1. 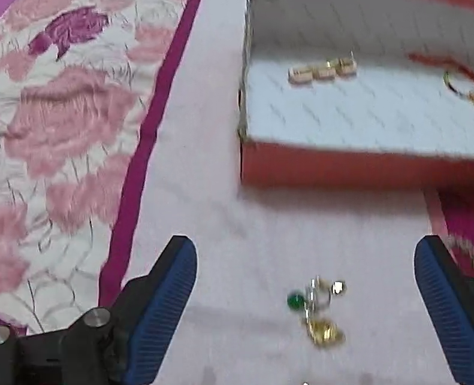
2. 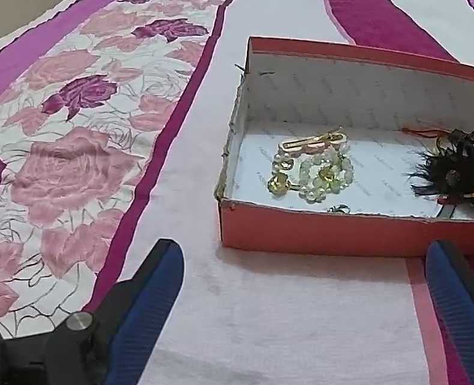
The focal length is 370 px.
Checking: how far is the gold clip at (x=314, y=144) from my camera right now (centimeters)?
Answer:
31.9 centimeters
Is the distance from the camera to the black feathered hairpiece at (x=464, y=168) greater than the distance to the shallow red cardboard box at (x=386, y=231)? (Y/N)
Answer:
Y
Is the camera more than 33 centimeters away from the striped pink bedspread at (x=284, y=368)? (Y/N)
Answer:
N
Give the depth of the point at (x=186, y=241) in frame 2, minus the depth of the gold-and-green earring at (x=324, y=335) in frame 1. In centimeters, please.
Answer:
6.7 centimeters
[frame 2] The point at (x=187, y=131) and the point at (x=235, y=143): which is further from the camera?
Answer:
the point at (x=187, y=131)
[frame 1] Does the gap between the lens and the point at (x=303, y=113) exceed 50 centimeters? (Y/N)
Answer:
N
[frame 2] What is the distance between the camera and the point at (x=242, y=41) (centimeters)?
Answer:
49.8 centimeters
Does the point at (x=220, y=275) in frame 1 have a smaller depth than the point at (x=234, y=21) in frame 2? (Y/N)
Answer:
Y
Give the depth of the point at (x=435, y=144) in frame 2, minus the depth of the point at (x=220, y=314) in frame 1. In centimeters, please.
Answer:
13.0 centimeters
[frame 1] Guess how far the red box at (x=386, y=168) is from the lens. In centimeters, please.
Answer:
21.0 centimeters
